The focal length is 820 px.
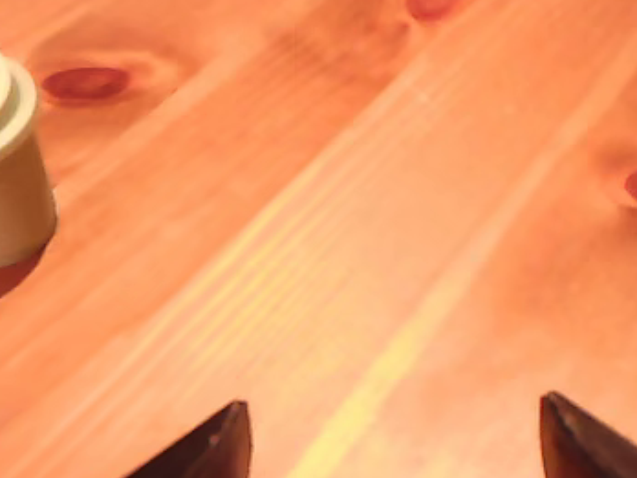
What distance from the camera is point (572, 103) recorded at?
218 millimetres

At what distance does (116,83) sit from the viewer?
23.1cm

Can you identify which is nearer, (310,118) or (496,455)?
(496,455)

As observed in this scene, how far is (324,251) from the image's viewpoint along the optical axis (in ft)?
0.626

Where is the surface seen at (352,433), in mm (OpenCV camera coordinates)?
(7, 38, 162)

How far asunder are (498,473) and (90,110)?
0.463ft

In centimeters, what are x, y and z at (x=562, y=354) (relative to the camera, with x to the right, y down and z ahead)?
(5.1, 2.4, 17.1)

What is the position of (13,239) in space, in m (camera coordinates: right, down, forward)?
(-0.067, 0.000, 0.186)

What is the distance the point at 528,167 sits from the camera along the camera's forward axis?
20.4cm

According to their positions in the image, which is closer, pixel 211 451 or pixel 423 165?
pixel 211 451

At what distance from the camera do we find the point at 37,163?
0.595ft

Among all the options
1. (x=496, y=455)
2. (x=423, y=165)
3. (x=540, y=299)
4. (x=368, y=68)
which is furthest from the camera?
(x=368, y=68)

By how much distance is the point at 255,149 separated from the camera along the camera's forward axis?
21.3 centimetres

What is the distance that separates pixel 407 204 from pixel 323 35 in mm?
69

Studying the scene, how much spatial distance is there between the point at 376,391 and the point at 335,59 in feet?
0.344

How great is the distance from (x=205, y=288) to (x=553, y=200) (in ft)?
0.279

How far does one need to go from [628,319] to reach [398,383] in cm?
5.2

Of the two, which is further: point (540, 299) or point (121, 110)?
point (121, 110)

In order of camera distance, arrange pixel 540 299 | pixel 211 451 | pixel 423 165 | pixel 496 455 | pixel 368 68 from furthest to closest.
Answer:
pixel 368 68, pixel 423 165, pixel 540 299, pixel 496 455, pixel 211 451

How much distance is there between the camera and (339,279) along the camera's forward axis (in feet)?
0.610

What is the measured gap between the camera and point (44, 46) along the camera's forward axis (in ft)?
0.792

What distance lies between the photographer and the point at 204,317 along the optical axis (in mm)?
181
